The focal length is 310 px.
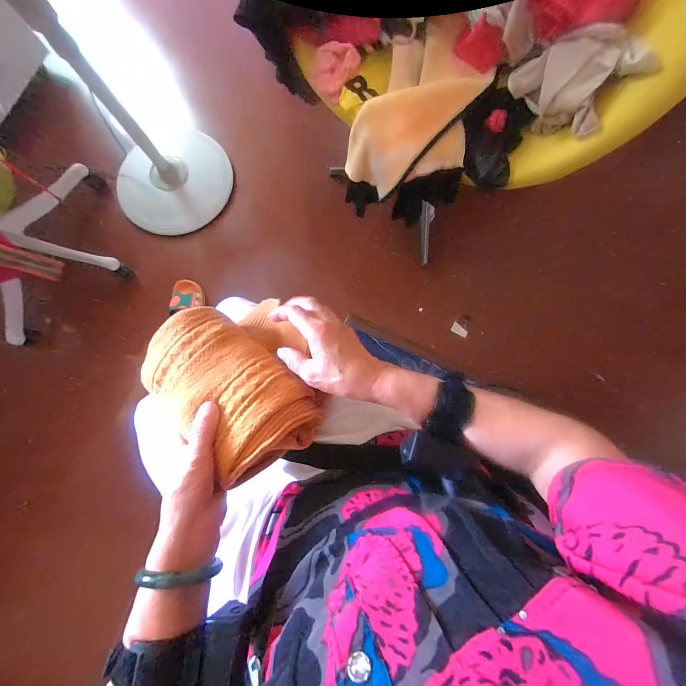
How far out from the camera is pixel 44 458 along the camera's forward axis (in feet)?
3.55

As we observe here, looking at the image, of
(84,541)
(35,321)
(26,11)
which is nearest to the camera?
(26,11)

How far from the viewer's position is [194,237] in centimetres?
105.7

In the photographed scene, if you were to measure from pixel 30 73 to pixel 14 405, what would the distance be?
1161 mm

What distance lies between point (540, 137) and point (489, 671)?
684 mm

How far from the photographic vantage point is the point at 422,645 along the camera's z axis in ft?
0.53

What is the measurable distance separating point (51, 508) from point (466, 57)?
1.79 m

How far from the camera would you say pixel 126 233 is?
1.05 meters

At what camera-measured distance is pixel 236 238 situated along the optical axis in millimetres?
1065

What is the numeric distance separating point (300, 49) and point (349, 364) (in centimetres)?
62.6

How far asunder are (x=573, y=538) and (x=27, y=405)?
1469 mm

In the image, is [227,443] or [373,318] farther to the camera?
[373,318]

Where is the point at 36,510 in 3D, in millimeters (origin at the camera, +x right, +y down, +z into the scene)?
(-1083, 592, 1109)

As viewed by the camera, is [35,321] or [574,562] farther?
[35,321]

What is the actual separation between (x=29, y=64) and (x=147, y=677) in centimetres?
176.6

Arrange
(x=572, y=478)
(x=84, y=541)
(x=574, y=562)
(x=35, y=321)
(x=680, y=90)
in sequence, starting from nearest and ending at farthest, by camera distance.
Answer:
(x=574, y=562)
(x=572, y=478)
(x=680, y=90)
(x=35, y=321)
(x=84, y=541)

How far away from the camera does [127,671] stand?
0.23 metres

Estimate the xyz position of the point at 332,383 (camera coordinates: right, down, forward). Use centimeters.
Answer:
(-1.1, 4.0, 31.1)

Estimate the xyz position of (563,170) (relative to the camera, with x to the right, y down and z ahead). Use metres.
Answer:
(0.354, -0.278, 0.505)

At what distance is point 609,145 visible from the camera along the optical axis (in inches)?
18.43

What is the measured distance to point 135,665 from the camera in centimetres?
23.3

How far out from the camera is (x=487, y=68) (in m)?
0.54

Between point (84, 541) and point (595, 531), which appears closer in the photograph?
point (595, 531)
